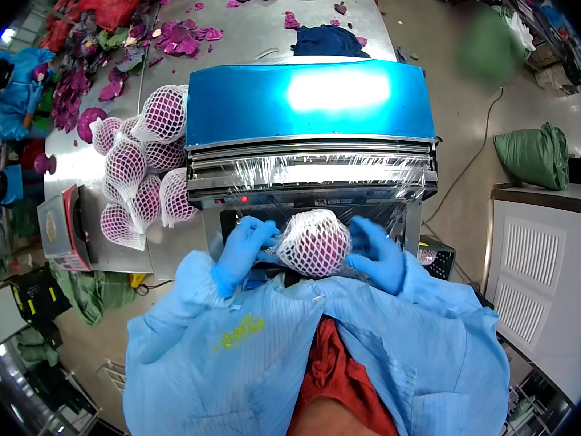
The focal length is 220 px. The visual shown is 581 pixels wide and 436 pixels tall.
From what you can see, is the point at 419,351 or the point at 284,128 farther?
the point at 284,128

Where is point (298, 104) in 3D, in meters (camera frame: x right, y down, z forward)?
(0.014, -0.200, 0.359)

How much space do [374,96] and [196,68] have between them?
0.496 metres

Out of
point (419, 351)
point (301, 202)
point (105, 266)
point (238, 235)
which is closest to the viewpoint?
point (419, 351)

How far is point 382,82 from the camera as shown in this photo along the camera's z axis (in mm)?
347

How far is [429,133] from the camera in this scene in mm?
356

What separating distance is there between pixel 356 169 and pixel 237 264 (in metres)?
0.251

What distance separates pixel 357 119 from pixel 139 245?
2.030 ft

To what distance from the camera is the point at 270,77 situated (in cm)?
35.5

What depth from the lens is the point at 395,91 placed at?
34.9cm

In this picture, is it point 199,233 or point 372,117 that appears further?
point 199,233

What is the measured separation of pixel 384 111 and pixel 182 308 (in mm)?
483

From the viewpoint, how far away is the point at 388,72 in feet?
1.124

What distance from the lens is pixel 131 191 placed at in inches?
16.88

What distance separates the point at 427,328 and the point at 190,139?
475 millimetres

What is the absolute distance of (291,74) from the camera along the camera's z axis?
1.159 ft

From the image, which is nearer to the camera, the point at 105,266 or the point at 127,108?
the point at 127,108

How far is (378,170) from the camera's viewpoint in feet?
1.221

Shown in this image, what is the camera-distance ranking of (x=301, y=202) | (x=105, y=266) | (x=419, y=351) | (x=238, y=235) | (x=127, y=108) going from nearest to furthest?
(x=419, y=351) < (x=238, y=235) < (x=301, y=202) < (x=127, y=108) < (x=105, y=266)

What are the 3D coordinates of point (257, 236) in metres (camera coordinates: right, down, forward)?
(-0.049, 0.027, 0.327)

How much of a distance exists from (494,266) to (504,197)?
51.9 centimetres

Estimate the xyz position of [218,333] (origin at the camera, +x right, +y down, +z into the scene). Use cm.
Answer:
(-9.4, 15.1, 25.3)

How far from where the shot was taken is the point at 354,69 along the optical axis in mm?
348
